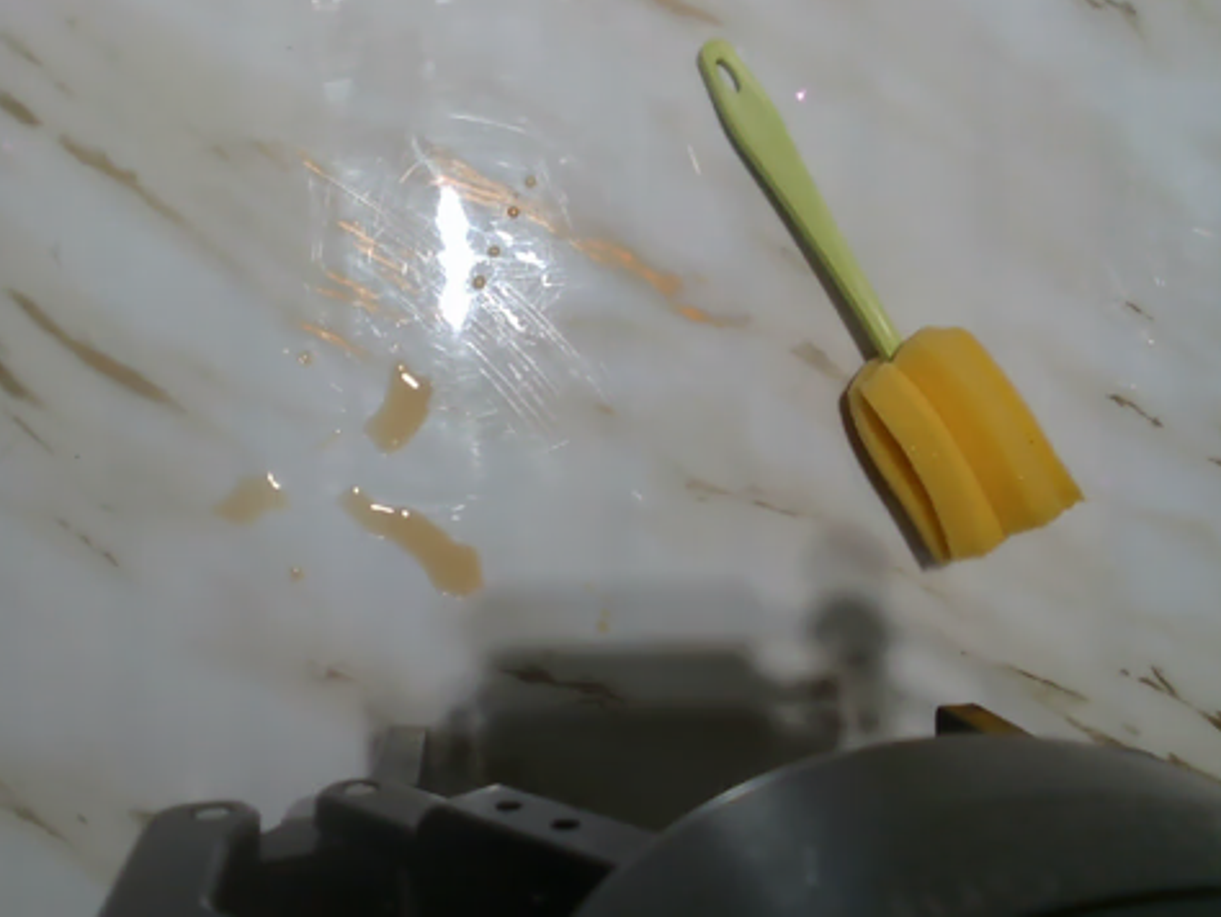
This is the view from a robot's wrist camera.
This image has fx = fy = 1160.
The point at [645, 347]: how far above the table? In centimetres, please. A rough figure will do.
0
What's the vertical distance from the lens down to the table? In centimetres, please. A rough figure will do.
43
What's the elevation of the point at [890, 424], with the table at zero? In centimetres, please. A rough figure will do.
3
